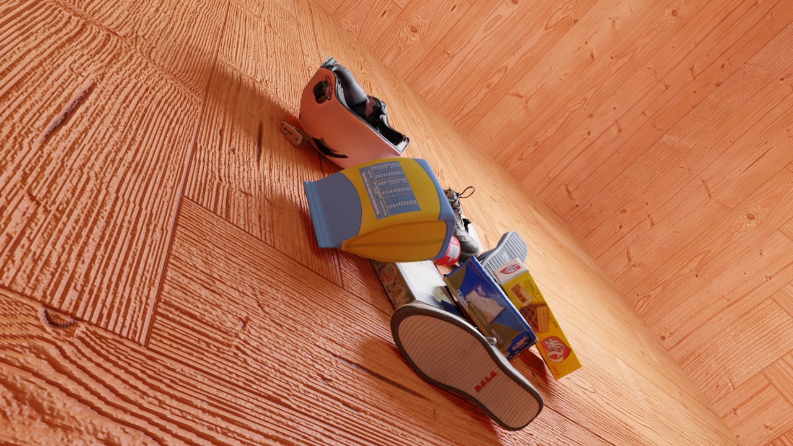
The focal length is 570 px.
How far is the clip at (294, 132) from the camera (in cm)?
108.3
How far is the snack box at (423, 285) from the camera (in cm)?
93.8
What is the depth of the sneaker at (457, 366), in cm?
82.8
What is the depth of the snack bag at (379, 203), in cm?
88.1
